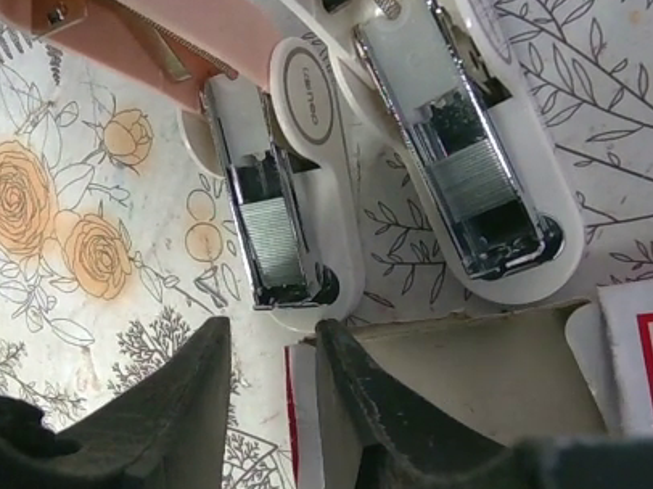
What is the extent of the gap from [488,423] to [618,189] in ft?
0.188

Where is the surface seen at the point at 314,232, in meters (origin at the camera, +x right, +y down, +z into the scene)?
(-0.003, -0.003, 0.143)

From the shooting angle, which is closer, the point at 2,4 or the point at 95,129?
the point at 2,4

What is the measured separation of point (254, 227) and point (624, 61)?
8.0cm

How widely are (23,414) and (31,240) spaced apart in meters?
0.155

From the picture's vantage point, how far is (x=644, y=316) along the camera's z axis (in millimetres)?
114

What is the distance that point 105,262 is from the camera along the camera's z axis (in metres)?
0.190

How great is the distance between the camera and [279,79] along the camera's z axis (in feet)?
0.410

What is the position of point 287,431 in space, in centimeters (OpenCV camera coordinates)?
(-1.1, 5.1, 16.9)

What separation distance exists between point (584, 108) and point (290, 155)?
0.059 metres

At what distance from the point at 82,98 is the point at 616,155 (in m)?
0.143

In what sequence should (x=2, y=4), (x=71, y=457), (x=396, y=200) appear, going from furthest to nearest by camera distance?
(x=396, y=200), (x=2, y=4), (x=71, y=457)

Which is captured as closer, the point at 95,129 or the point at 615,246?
the point at 615,246

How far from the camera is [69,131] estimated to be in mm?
188

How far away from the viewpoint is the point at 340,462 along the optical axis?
0.290ft

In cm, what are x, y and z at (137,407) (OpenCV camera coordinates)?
(-2.7, 2.3, 8.8)

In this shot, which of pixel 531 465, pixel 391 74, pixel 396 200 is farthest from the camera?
pixel 396 200

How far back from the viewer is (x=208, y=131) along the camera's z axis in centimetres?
14.1

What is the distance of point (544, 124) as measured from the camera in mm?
127

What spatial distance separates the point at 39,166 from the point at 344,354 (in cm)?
13.5

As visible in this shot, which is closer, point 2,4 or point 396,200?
point 2,4

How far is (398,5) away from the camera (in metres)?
0.117

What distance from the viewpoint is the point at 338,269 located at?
0.479 feet
